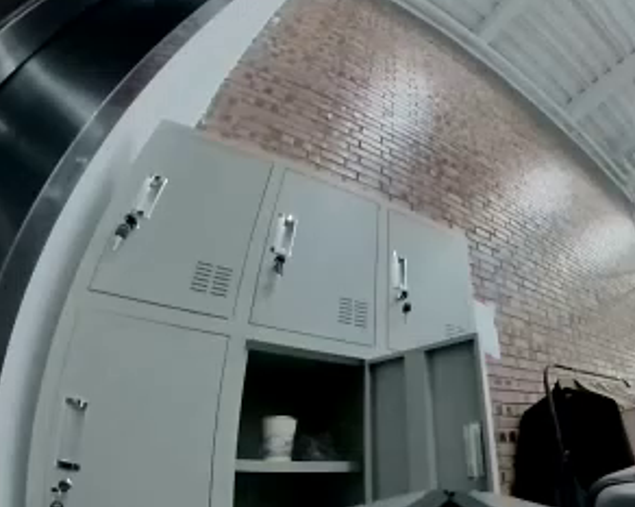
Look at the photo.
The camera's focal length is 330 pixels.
Query: Tell me the depth offset from the cup located at (277, 436) to the point at (303, 116). I need it in meters. No need to be exact. Answer in a sentence.
Result: My estimate is 1.1m.
Query: Please report the distance between the lens and the point at (531, 155). I need it in meters. No need to be exact. Tell me briefly.
Result: Somewhere near 2.7m.
Query: Can you tell me which is farther away, the point at (455, 25) or the point at (327, 325)? Answer in a sentence.
Result: My answer is the point at (455, 25).
